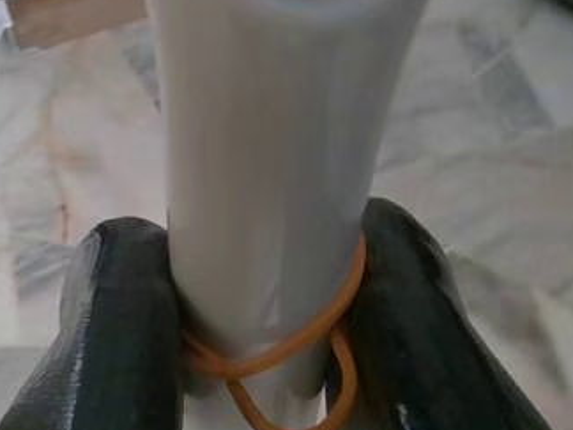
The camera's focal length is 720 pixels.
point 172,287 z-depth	7.5 centimetres
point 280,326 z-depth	7.6 centimetres
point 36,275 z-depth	97.4 centimetres
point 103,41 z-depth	127.1 centimetres
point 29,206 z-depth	105.0 centimetres
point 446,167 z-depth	105.9 centimetres
